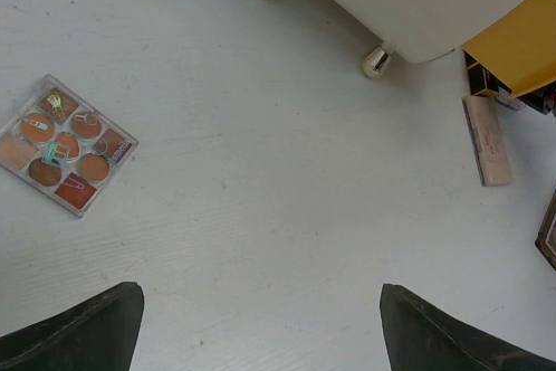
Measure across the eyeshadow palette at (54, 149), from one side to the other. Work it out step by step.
True size ≈ 6.8 cm
Edge pixels: (29, 183), (89, 104)
Size in the image = √((89 - 29)² + (183 - 104)²) = 99 px
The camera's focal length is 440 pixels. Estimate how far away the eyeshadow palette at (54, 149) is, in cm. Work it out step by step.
Depth = focal length · true size / size in the image = 440 · 6.8 / 99 = 30.2 cm
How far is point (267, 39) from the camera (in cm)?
38.4
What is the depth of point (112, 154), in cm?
29.9
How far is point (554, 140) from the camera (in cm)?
58.8
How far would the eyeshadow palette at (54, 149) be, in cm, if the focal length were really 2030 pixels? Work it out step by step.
Depth = focal length · true size / size in the image = 2030 · 6.8 / 99 = 139.4 cm
